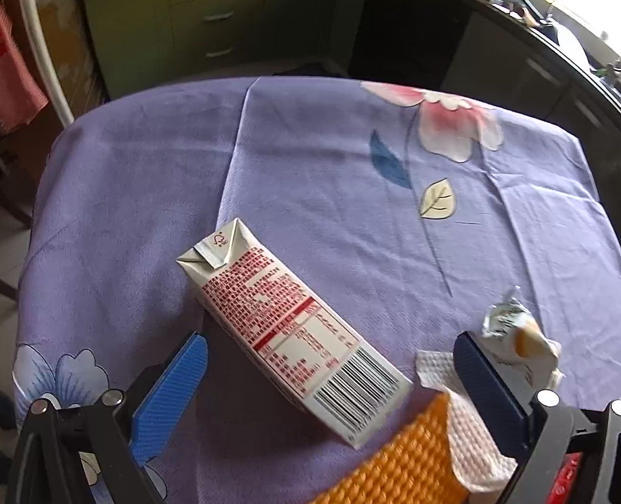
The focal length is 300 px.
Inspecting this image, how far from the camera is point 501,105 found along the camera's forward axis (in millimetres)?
712

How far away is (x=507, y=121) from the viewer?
27.1 centimetres

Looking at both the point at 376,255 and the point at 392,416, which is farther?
the point at 376,255

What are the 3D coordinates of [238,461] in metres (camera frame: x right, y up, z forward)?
(-0.040, -0.112, 0.129)

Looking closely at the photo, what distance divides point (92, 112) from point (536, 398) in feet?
1.188

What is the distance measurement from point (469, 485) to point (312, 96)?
30.3cm

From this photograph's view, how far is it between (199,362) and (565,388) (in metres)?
0.259

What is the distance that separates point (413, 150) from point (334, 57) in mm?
1580

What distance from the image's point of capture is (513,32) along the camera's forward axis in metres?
0.535

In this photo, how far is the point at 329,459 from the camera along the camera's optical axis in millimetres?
134

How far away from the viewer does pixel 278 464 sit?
131mm

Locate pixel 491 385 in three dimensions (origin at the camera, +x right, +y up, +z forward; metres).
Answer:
(0.055, -0.042, 0.074)

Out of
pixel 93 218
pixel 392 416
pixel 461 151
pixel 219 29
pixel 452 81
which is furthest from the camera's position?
pixel 219 29

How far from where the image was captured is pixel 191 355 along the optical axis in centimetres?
9.7

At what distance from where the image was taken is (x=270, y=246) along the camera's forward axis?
0.623ft

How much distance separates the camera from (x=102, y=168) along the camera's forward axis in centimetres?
19.4

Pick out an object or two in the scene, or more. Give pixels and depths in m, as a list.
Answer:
- purple floral tablecloth (332, 176): 0.222 m
- orange textured cloth (371, 489): 0.113 m
- crumpled wrapper (518, 337): 0.141 m
- white paper towel (469, 435): 0.121 m

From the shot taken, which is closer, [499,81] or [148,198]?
[148,198]
